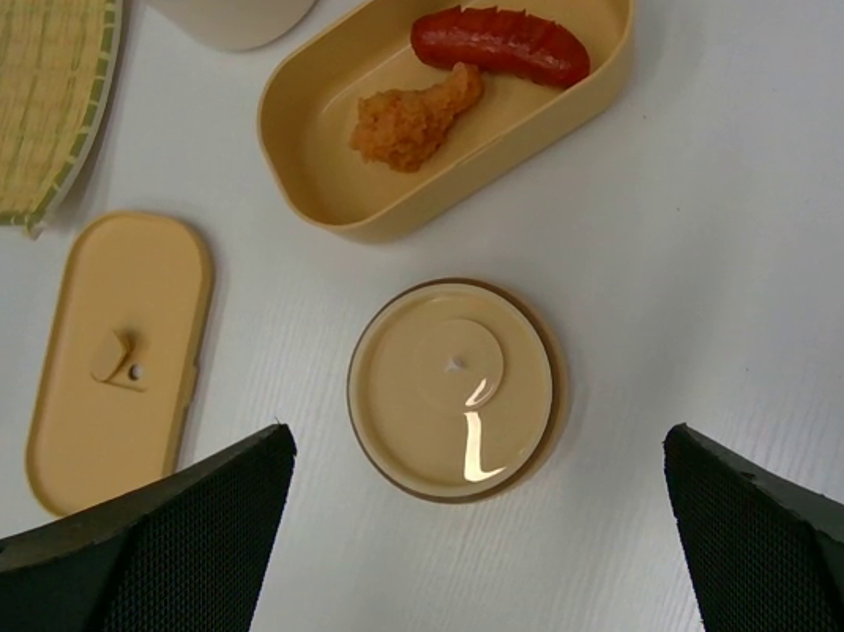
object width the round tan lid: 4.2 inches
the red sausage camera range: 11.6 inches
